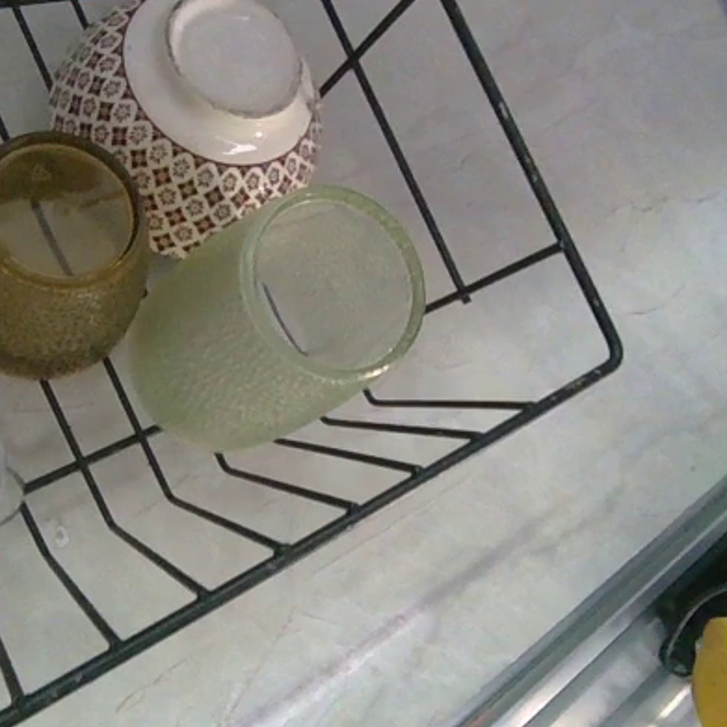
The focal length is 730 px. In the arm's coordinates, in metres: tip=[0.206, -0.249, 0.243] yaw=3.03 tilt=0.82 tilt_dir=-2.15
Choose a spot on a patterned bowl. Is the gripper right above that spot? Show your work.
Patterned bowl: at (188, 82)
Spot straight below the gripper: (140, 620)
Offset right in the picture ≈ 0.011 m
Offset up in the picture ≈ 0.177 m
Picture right, in the arm's axes = (cos(yaw), sin(yaw)) = (cos(3.03), sin(3.03)) = (-0.994, 0.111)
Picture up, in the arm's axes = (-sin(yaw), cos(yaw)) = (-0.111, -0.994)
Move = offset right × picture right + offset up × picture up = 0.011 × (-0.994, 0.111) + 0.177 × (-0.111, -0.994) = (-0.031, -0.175) m
Goal = tip + move = (0.206, -0.249) + (-0.031, -0.175) = (0.175, -0.424) m
Distance to move = √((-0.031)² + (-0.175)²) = 0.178 m
Lined up (within 0.02 m)? 0.178 ≥ 0.02, so no
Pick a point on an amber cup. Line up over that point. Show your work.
Amber cup: at (39, 268)
Spot straight below the gripper: (140, 620)
Offset right in the picture ≈ -0.031 m
Offset up in the picture ≈ 0.096 m
Picture right, in the arm's axes = (cos(yaw), sin(yaw)) = (cos(3.03), sin(3.03)) = (-0.994, 0.111)
Picture up, in the arm's axes = (-sin(yaw), cos(yaw)) = (-0.111, -0.994)
Move = offset right × picture right + offset up × picture up = -0.031 × (-0.994, 0.111) + 0.096 × (-0.111, -0.994) = (0.020, -0.099) m
Goal = tip + move = (0.206, -0.249) + (0.020, -0.099) = (0.226, -0.348) m
Distance to move = √(0.020² + (-0.099)²) = 0.101 m
Lined up to begin with (within 0.02 m)? 0.101 ≥ 0.02, so no
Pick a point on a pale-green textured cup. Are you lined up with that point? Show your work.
Pale-green textured cup: at (296, 307)
Spot straight below the gripper: (140, 620)
Offset right in the picture ≈ 0.033 m
Offset up in the picture ≈ 0.082 m
Picture right, in the arm's axes = (cos(yaw), sin(yaw)) = (cos(3.03), sin(3.03)) = (-0.994, 0.111)
Picture up, in the arm's axes = (-sin(yaw), cos(yaw)) = (-0.111, -0.994)
Move = offset right × picture right + offset up × picture up = 0.033 × (-0.994, 0.111) + 0.082 × (-0.111, -0.994) = (-0.042, -0.078) m
Goal = tip + move = (0.206, -0.249) + (-0.042, -0.078) = (0.164, -0.327) m
Distance to move = √((-0.042)² + (-0.078)²) = 0.089 m
Lined up (within 0.02 m)? 0.089 ≥ 0.02, so no
